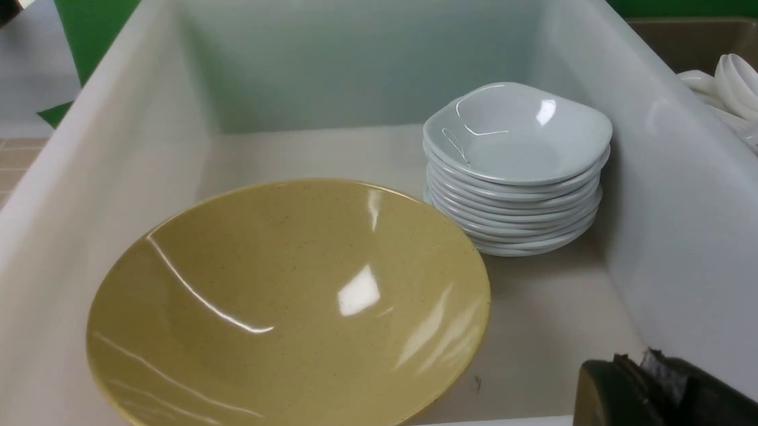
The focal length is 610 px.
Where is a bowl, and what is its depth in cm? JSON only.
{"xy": [290, 310], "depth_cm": 41.3}
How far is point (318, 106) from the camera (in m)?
0.633
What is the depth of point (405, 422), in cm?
27.1
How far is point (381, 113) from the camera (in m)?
0.645
